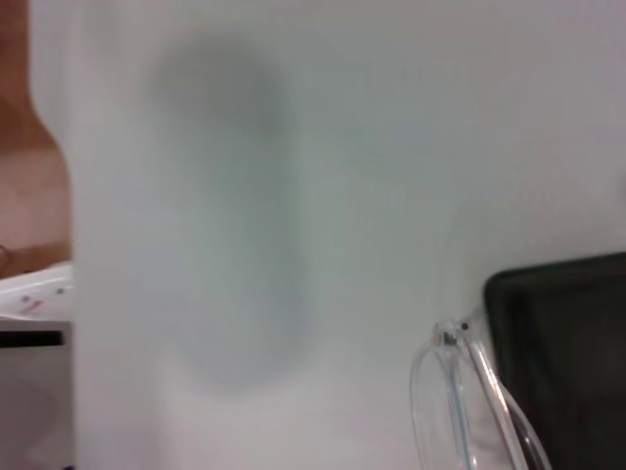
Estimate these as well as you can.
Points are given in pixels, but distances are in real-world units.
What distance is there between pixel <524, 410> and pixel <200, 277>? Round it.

7 inches

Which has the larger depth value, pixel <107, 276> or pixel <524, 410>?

pixel <107, 276>

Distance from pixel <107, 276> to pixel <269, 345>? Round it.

4 inches

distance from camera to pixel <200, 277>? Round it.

12 inches

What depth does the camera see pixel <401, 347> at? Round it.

11 inches

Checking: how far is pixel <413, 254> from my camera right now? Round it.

11 inches

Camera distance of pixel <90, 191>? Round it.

13 inches

